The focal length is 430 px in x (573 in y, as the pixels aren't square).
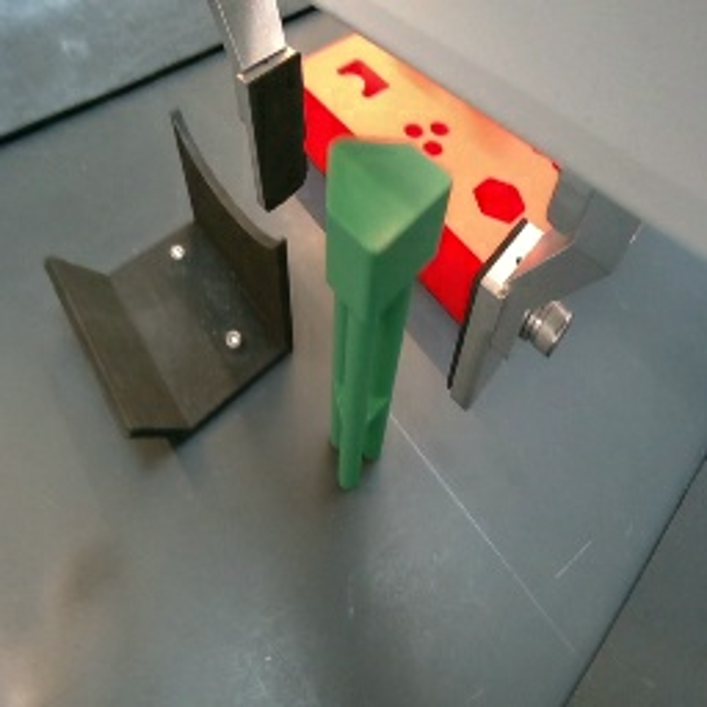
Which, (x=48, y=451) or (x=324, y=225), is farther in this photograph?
(x=324, y=225)

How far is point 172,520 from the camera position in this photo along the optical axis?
0.772ft

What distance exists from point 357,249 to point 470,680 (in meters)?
0.171

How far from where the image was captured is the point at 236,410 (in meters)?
0.267

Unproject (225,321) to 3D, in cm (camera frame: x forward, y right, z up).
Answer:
(28.8, -8.0, 1.6)

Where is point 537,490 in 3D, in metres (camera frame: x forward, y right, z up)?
(0.252, 0.113, -0.060)

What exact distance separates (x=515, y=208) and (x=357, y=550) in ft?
0.663

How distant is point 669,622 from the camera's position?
0.660ft

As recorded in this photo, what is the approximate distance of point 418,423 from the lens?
26.8 centimetres

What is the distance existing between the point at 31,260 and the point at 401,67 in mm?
309

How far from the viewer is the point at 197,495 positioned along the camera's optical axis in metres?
0.242

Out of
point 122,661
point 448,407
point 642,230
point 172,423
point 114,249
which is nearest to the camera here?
point 122,661

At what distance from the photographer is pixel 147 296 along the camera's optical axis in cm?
29.4

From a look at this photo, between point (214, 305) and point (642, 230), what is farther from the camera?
point (642, 230)

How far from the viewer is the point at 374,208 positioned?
13.4cm

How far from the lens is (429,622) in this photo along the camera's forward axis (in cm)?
21.8

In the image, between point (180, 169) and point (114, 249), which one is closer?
point (114, 249)

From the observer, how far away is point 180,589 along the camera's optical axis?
0.220 metres

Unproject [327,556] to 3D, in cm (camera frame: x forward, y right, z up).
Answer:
(23.1, -1.0, -8.2)

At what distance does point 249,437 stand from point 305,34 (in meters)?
0.373

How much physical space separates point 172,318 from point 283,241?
104mm

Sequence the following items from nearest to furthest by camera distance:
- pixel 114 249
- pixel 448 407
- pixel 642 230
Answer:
pixel 448 407, pixel 114 249, pixel 642 230

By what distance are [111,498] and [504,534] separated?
220mm
